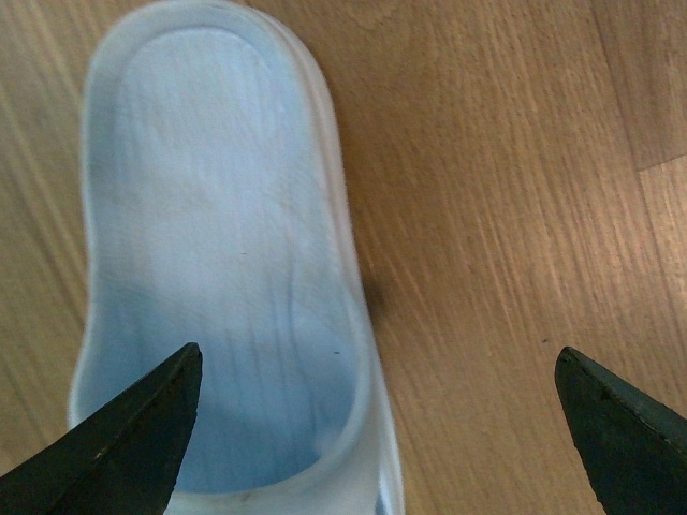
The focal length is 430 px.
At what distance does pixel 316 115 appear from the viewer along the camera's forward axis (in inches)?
5.68

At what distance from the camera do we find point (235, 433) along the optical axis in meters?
0.155

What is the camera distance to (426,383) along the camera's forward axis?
15.8 centimetres

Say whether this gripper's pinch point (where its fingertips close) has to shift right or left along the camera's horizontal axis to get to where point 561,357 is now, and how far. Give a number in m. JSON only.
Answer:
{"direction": "right", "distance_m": 0.042}

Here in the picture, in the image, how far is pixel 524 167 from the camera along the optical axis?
0.147m

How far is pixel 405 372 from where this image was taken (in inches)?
6.18

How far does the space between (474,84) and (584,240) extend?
6.7cm

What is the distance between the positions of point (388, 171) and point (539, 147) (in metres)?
0.052

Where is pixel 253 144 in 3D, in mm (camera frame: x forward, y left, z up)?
(145, 31, 40)

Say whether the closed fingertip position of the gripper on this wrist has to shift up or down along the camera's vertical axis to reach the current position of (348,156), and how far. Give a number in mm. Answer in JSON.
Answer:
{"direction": "up", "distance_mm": 59}

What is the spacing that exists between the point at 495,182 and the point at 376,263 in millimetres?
50

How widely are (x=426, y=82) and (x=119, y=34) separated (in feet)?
0.348

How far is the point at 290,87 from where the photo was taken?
0.467 ft

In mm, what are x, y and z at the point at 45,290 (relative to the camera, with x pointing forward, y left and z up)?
(160, 112, -10)

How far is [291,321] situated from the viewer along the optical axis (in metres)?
0.152

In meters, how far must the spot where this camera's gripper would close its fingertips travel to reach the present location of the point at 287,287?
0.059

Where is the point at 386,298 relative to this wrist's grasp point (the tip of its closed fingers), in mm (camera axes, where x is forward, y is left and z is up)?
(53, -8, 10)

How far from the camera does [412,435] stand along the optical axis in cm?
16.0

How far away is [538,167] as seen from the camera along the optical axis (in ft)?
0.482

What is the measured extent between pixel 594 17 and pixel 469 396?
13.7cm

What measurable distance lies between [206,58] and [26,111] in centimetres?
7.0

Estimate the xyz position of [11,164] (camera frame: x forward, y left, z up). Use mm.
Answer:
(155, 121, 36)
